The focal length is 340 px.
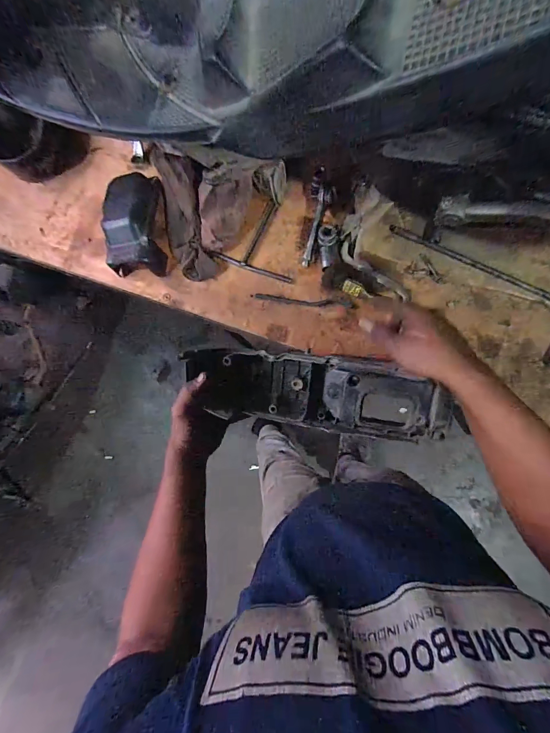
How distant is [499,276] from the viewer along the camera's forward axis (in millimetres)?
533

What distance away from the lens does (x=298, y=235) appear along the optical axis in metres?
0.60

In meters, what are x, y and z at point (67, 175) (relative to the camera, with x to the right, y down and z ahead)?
(-0.408, -0.377, 0.660)

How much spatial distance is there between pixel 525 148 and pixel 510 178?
1.8 cm

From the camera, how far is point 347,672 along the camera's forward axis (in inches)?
7.03

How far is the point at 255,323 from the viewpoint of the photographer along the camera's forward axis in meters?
0.58

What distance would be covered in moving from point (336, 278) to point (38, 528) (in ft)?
6.08

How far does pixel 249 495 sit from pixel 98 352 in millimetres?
1055

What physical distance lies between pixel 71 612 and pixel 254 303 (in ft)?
6.98

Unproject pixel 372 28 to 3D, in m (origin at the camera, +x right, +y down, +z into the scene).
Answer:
(0.045, -0.154, 0.153)

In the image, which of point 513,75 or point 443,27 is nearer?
point 443,27

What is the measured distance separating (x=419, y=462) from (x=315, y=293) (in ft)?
2.75

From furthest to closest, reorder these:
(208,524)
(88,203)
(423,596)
(208,524) > (88,203) > (423,596)

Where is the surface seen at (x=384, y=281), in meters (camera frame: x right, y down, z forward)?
(0.179, -0.139, 0.549)

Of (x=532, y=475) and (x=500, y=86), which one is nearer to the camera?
(x=500, y=86)

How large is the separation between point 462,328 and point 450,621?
446 mm

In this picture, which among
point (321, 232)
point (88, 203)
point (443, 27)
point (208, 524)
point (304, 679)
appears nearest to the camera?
point (443, 27)

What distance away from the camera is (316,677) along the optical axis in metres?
0.18

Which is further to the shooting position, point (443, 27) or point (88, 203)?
point (88, 203)

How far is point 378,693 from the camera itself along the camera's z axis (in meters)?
0.17

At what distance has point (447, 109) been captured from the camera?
23.7 centimetres

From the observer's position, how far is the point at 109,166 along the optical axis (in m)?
0.65

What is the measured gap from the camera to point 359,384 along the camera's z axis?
0.45 metres
